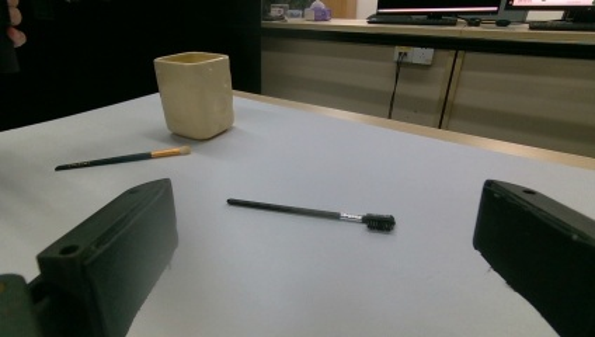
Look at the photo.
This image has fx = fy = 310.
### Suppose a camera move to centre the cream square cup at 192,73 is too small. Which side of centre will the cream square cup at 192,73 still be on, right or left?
Left.

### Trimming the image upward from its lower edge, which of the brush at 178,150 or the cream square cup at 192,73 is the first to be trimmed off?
The brush.

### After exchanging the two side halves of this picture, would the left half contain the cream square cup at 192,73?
No.

